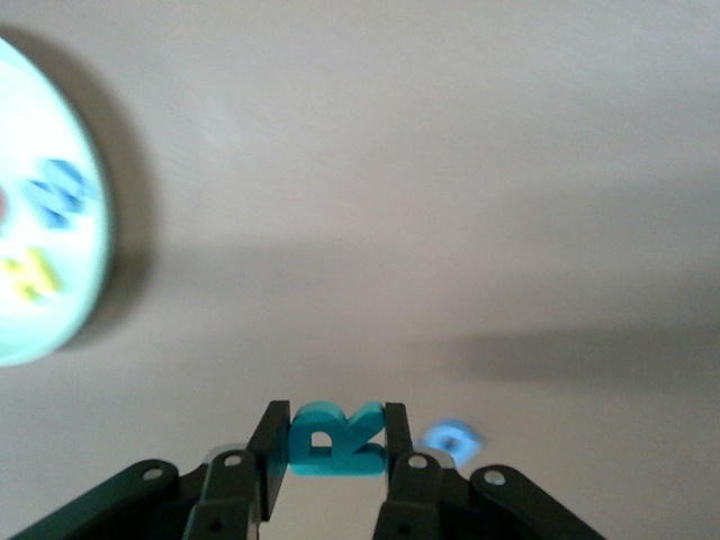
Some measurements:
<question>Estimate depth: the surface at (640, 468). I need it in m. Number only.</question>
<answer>0.242</answer>
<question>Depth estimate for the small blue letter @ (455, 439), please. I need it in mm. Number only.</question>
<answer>253</answer>
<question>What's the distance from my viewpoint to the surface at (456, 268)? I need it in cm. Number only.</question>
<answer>23.2</answer>
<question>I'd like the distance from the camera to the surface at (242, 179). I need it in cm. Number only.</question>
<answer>23.9</answer>
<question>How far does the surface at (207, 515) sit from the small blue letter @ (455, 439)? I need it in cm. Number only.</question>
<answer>19.2</answer>
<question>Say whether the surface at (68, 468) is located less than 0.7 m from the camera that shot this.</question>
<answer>yes</answer>
